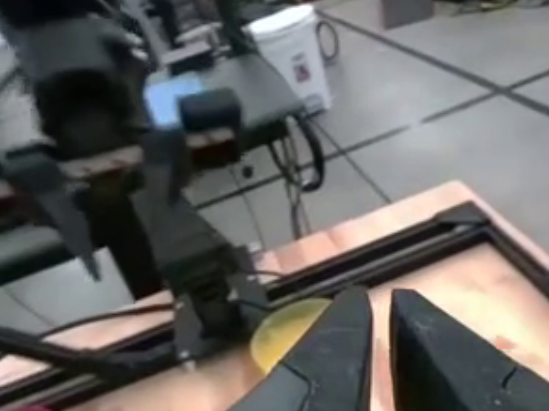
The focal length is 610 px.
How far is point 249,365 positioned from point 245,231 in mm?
1889

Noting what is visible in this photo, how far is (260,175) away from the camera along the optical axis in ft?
10.140

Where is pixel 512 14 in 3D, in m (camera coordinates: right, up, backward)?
(1.740, 1.399, -4.321)

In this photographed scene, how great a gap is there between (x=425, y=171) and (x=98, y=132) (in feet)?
8.224

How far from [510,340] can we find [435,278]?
151 mm

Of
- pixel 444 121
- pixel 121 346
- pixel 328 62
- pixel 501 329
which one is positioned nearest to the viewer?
pixel 501 329

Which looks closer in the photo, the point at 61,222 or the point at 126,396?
the point at 61,222

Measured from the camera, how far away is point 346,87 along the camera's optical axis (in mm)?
4035

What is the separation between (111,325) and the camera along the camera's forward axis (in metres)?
0.919

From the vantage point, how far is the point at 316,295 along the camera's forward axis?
807mm

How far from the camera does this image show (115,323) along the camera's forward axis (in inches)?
36.32

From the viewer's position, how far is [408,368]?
0.081m

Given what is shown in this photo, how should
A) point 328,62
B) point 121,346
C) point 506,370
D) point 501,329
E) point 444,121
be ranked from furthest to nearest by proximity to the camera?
point 328,62, point 444,121, point 121,346, point 501,329, point 506,370

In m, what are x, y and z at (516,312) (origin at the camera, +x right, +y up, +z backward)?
(0.279, -0.124, -0.681)

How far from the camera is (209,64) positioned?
151.4 cm

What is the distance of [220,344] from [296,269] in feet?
0.554

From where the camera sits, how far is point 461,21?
179.24 inches

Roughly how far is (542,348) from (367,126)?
2838 millimetres

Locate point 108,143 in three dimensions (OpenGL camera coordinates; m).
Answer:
(-0.106, 0.040, -0.403)

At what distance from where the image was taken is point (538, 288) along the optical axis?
70.0cm

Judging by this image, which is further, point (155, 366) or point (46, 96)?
point (155, 366)

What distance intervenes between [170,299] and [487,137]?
2313 millimetres

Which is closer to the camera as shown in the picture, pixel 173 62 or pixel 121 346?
pixel 121 346
